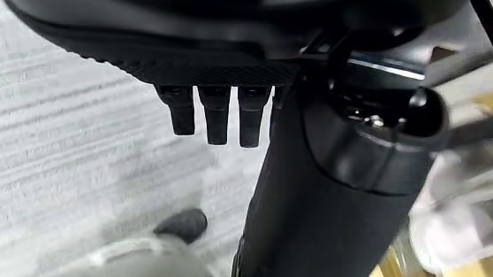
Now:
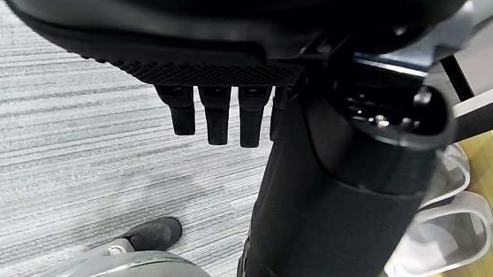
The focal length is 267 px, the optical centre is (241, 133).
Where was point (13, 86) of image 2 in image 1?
[17, 92]
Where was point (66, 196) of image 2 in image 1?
[91, 200]
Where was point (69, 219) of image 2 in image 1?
[97, 223]
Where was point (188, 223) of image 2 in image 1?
[212, 213]
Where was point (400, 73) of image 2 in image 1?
moved
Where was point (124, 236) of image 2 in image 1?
[153, 231]
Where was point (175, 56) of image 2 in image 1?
on the gripper
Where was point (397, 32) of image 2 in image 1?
on the gripper
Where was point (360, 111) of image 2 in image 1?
on the gripper
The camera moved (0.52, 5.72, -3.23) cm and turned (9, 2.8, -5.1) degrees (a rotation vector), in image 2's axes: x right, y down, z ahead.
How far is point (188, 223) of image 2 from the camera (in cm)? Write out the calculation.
In image 1: (212, 213)
Lens distortion: small
With the camera's turn undone = (212, 213) rotated by (-9, -2.8, 5.1) degrees = (187, 258)
Shift in y = 258 - 223 = 35 px
Pixels from centre = 258 - 133 = 125 px
Depth = (focal length * move down - pixels from centre * move ahead) / shift = (267 * 5.72 - 125 * (-3.23)) / 35 = (1527.24 - (-403.75)) / 35 = 1930.99 / 35 = 55.2 cm
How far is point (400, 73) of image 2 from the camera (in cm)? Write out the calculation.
In image 1: it moved, so can't triangulate
Depth ≈ 5.8 cm
